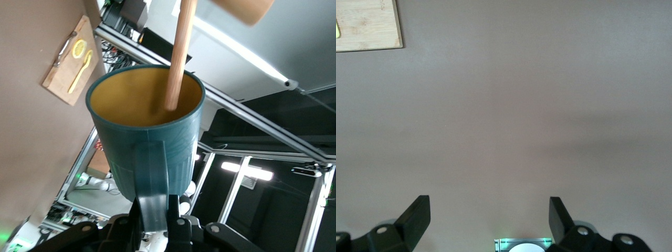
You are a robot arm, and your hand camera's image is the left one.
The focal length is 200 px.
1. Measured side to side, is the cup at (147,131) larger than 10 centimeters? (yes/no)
no
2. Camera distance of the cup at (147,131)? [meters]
About 0.11 meters from the camera.
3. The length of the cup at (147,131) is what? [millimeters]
Approximately 107 millimeters.
